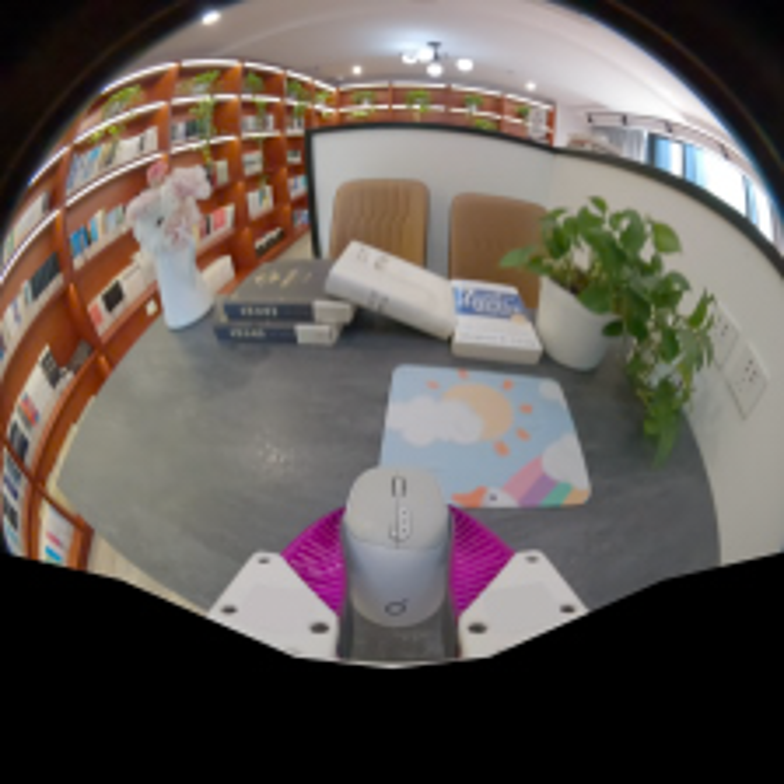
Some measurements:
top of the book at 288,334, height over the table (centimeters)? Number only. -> 3.0
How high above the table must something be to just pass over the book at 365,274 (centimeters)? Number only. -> 10.7
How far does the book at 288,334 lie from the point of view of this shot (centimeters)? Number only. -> 47.2
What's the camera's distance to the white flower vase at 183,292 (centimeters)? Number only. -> 50.3
